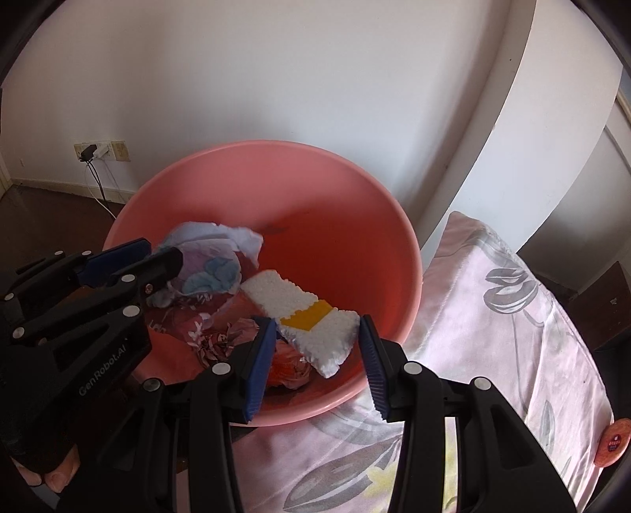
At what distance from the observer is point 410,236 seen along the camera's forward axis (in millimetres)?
156

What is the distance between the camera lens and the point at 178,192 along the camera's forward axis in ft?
0.614

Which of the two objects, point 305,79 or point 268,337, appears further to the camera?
point 305,79

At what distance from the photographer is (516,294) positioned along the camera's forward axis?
0.182 m

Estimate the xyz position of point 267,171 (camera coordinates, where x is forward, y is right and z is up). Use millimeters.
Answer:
(225, -49, 87)

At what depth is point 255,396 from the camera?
0.075 metres

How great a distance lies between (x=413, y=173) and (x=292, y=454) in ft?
1.940

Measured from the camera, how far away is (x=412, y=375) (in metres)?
0.071

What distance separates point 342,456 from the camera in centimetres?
10.1

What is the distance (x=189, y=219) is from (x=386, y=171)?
477 mm

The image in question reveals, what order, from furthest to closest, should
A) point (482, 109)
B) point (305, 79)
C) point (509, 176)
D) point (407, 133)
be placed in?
point (407, 133) → point (305, 79) → point (509, 176) → point (482, 109)

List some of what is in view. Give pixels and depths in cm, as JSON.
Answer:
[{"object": "basin", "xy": [252, 166], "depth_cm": 21.7}, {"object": "flowered sheet", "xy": [493, 324], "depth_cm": 16.7}, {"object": "foam strip", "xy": [304, 312], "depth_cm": 12.2}, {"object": "wrapper", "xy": [213, 268], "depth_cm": 14.2}]

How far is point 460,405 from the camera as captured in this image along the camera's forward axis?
0.062m

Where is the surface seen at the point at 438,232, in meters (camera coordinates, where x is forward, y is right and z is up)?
(0.518, 0.284, 0.066)

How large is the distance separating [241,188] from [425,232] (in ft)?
1.584

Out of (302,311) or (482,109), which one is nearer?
(302,311)

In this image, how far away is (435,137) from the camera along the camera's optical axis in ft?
1.453

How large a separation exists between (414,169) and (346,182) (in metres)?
0.410
